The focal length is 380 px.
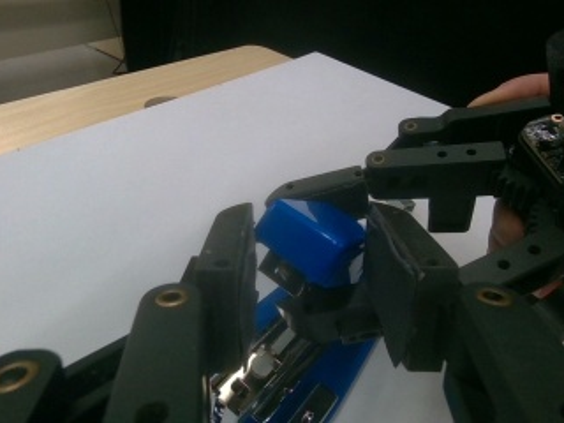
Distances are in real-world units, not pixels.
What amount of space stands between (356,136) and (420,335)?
1.004 ft

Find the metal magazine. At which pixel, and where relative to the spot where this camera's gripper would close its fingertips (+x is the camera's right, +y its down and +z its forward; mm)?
(270, 358), offset (-11, 46, 24)

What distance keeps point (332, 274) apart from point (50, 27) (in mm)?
1580

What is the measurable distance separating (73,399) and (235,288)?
0.032 metres

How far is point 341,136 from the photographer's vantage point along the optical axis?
355 mm

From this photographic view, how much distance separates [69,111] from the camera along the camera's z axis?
331 mm

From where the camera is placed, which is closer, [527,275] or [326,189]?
[527,275]

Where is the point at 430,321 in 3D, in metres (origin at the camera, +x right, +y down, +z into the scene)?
(0.028, 0.021, 0.072)

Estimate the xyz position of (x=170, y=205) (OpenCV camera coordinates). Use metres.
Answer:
(-0.070, -0.004, 0.238)

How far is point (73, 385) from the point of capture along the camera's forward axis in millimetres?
61

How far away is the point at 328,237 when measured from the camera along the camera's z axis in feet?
0.316

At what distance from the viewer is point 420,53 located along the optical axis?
0.710m

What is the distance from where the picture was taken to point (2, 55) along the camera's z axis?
1.205 meters

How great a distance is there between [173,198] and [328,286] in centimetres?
16.7

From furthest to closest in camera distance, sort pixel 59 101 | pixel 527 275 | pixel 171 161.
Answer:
1. pixel 59 101
2. pixel 171 161
3. pixel 527 275

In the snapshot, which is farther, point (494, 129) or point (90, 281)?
point (90, 281)

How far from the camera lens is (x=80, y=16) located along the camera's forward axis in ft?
4.445

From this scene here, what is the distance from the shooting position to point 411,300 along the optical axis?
7.1 centimetres
